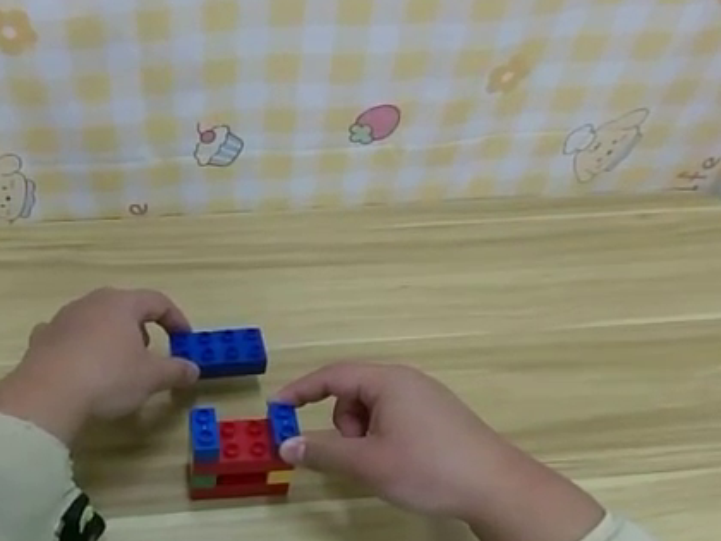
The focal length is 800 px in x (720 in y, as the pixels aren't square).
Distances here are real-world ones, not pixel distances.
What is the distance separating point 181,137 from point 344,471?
336 mm

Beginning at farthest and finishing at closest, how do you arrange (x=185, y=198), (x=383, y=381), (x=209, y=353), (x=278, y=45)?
(x=185, y=198)
(x=278, y=45)
(x=209, y=353)
(x=383, y=381)

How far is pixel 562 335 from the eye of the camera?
0.644m

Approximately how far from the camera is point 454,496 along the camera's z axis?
392 millimetres

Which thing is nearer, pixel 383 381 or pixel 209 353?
pixel 383 381

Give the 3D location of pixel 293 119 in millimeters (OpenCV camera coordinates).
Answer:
(-54, -129, 649)

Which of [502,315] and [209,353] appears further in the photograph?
[502,315]

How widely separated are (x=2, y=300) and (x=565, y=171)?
0.495m

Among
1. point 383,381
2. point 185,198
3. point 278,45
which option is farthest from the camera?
point 185,198

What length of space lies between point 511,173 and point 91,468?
1.503ft

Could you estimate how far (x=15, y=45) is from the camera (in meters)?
0.532

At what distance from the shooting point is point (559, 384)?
1.997 ft

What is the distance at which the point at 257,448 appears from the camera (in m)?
0.468

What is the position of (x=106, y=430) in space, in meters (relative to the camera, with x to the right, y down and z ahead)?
(-0.170, 0.118, 0.513)

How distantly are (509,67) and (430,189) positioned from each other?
0.126m

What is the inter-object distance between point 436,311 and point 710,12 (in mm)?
304

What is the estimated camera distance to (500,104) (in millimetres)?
687

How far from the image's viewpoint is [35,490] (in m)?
0.365

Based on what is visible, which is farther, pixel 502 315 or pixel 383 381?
pixel 502 315

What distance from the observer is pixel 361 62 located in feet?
2.052

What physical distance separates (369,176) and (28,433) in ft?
1.376

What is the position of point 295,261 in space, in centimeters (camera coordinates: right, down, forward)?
(-5.3, -0.8, 66.1)

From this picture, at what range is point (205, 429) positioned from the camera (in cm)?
44.8
